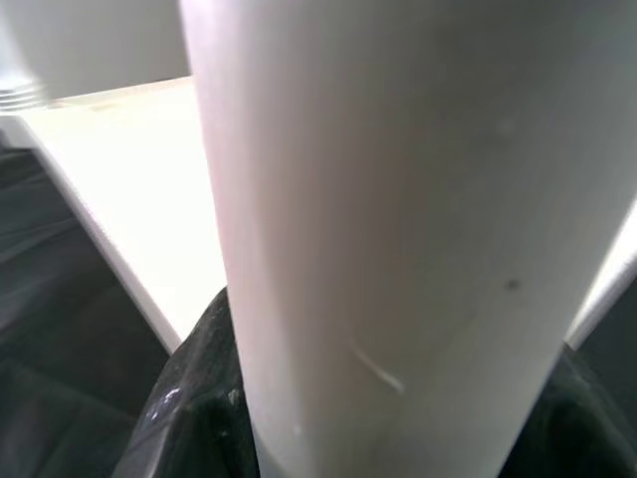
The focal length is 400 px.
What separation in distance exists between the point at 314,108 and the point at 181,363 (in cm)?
4.4

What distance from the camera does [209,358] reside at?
62 mm

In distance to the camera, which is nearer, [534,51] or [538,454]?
[534,51]

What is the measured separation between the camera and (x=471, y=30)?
0.039m

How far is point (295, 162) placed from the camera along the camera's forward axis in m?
0.047

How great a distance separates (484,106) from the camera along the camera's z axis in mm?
42

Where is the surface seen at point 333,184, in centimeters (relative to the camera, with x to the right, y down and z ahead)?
(0.2, -0.6, 4.6)

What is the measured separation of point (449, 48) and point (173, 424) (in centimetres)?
5.8

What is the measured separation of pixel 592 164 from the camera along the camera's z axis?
0.060m

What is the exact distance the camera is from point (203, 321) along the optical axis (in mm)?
70

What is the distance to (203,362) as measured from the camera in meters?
0.061

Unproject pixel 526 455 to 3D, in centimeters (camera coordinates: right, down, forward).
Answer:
(3.2, 3.4, 6.2)

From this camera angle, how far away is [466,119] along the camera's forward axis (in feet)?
0.139

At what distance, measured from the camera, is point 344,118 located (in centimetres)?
4.3

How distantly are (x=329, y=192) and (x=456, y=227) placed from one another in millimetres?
16

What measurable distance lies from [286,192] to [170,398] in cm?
3.5

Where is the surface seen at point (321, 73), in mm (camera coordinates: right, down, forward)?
(0, -17, 42)
